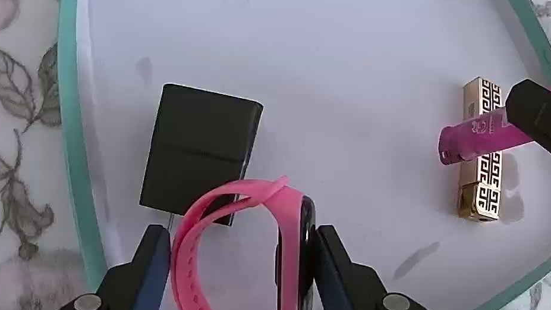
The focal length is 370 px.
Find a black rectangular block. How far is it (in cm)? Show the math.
Location: (201, 152)
Opposite edges: (150, 143), (248, 165)
Size in the image = √((248 - 150)² + (165 - 143)²) = 100 px
Actual size ≈ 3.9 cm
Distance from the camera = focal length × actual size / size in the image = 370 × 3.9 / 100 = 14.4 cm
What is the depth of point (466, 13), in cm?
20.5
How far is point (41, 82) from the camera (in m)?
0.176
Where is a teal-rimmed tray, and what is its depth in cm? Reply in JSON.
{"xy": [73, 113], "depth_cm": 14.7}
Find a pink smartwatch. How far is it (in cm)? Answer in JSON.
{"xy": [248, 268], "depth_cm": 15.6}
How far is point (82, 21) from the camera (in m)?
0.177
